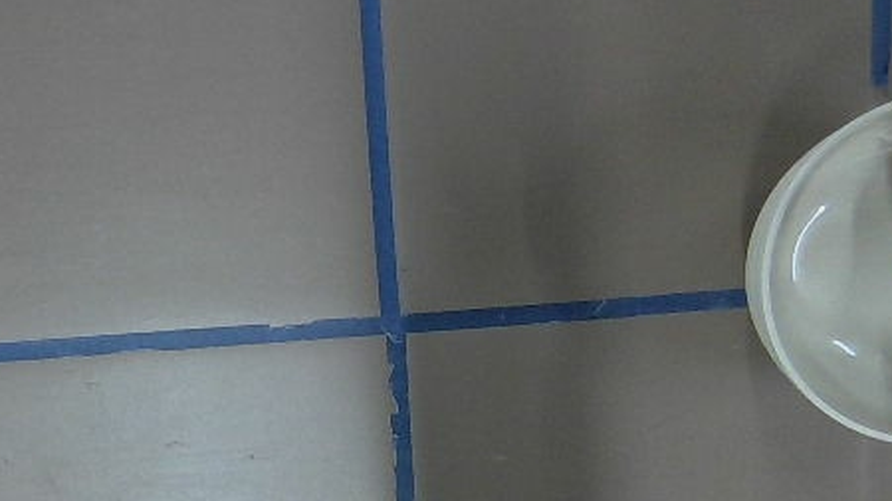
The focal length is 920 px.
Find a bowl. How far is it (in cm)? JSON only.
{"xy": [847, 327], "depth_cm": 46.0}
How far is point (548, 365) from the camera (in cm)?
47.0
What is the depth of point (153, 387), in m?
0.479
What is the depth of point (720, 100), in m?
0.449
